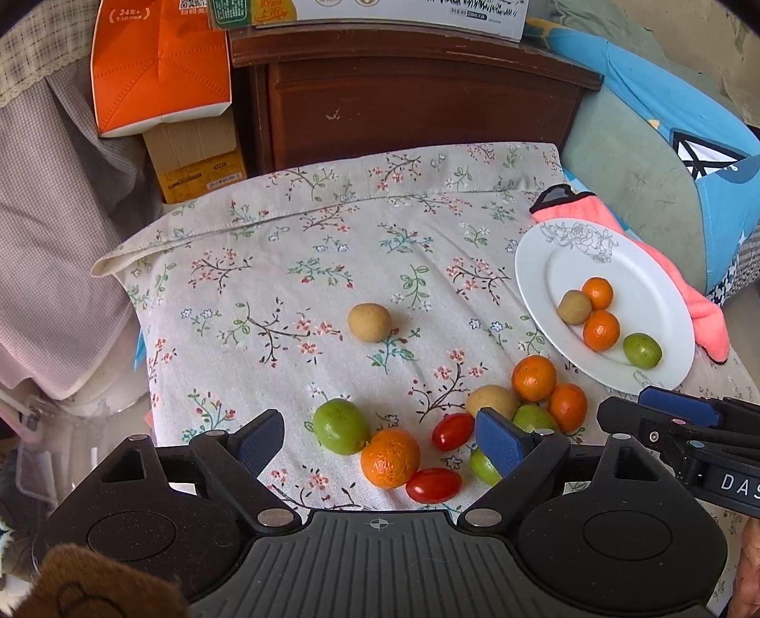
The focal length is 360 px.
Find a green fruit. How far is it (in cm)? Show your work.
Location: (341, 427)
Edge pixels: (320, 405), (361, 450)
Apparent size = sqrt((361 - 320)^2 + (450 - 405)^2) = 61 px
True size: about 3.3 cm
Distance from the camera = focal length * true size / apparent size = 360 * 3.3 / 61 = 19.5 cm
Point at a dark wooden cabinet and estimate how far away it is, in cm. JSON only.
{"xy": [418, 110], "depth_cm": 33.8}
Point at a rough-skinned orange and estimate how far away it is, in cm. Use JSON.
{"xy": [391, 458], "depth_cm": 17.1}
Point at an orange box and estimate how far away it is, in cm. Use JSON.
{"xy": [159, 72], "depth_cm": 25.6}
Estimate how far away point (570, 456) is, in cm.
8.3
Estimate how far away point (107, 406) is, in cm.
46.7
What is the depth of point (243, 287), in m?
0.263
